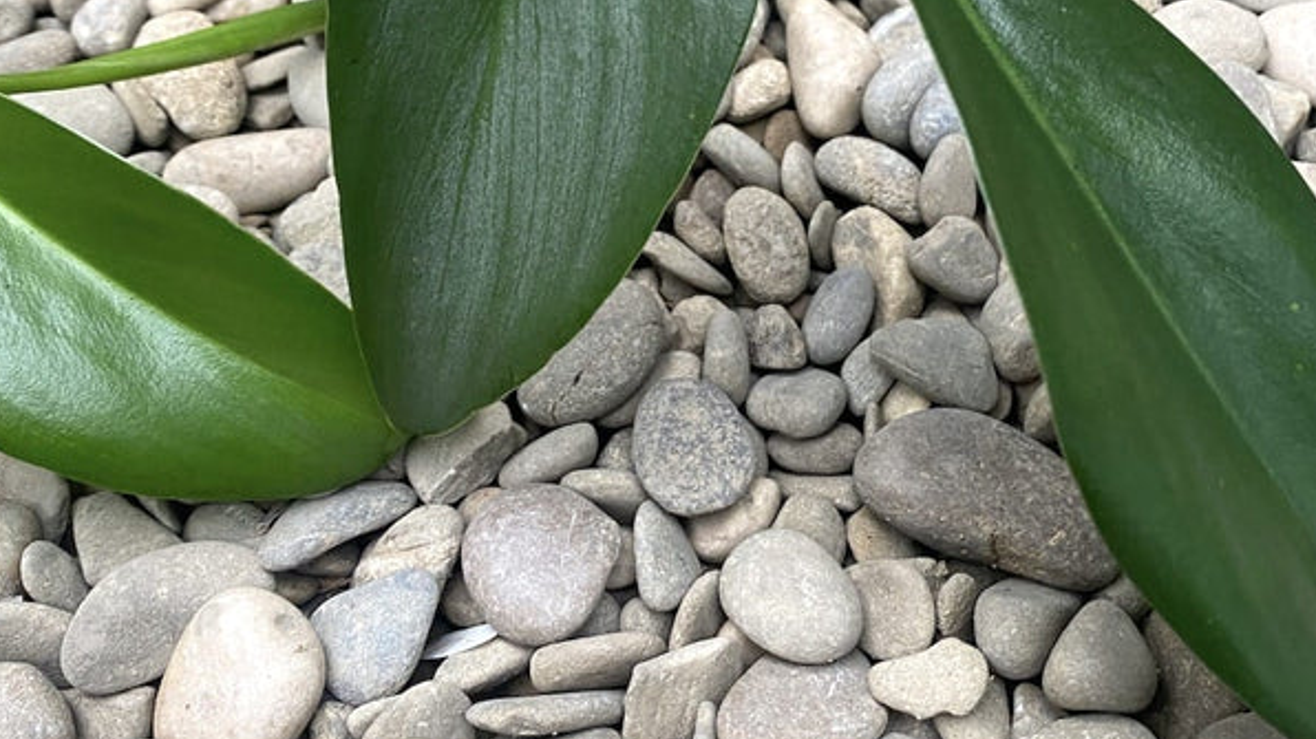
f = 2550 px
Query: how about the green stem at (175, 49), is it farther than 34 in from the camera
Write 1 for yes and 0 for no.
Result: 0
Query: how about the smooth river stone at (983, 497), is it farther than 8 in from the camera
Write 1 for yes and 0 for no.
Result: 1
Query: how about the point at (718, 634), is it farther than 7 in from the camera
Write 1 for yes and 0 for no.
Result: 1
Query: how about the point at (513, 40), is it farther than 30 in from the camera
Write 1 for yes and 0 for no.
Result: 0
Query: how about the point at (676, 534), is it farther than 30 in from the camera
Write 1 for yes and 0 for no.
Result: 0
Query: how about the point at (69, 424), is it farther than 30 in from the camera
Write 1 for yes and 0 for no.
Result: 0
